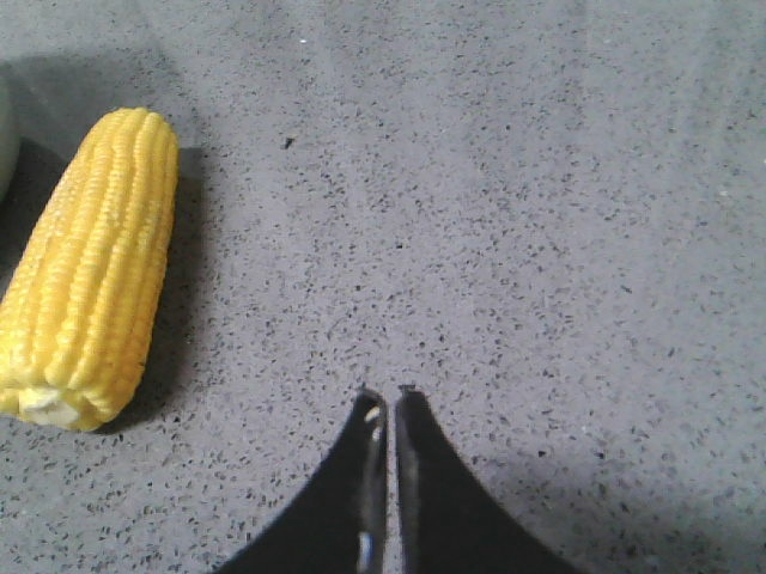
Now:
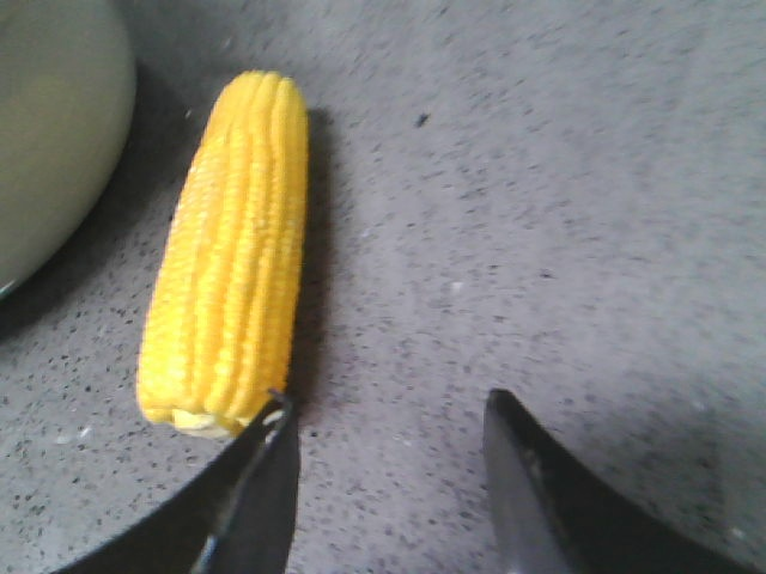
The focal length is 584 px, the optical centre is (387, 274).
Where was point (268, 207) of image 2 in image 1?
[125, 205]
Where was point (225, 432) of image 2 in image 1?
[75, 414]
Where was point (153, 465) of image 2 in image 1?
[9, 478]
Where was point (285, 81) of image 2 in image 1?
[154, 114]
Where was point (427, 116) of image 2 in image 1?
[293, 139]
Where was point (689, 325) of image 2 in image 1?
[530, 268]
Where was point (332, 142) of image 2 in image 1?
[206, 171]
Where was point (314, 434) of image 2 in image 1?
[177, 419]
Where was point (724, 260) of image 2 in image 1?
[556, 213]
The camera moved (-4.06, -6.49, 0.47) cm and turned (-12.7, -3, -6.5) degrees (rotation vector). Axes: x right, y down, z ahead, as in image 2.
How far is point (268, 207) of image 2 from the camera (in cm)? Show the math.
Same point in image 1: (125, 205)
Lens distortion: small
Corrected for the turn = (125, 205) rotated by (12.7, 3, 6.5) degrees = (164, 42)
Disparity in y = 42 − 207 = -165 px
Pixels from centre = 42 − 274 = -232 px
Depth = (focal length × move down − pixels from centre × move ahead) / disparity = (584 × (-6.49) − (-232) × 0.47) / (-165) = (-3790.16 − (-109.04)) / (-165) = -3681.12 / (-165) = 22.3 cm
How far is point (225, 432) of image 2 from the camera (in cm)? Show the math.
Same point in image 1: (75, 414)
Lens distortion: small
Corrected for the turn = (75, 414) rotated by (12.7, 3, 6.5) degrees = (113, 248)
Disparity in y = 248 − 432 = -184 px
Pixels from centre = 248 − 274 = -26 px
Depth = (focal length × move down − pixels from centre × move ahead) / disparity = (584 × (-6.49) − (-26) × 0.47) / (-184) = (-3790.16 − (-12.22)) / (-184) = -3777.94 / (-184) = 20.5 cm
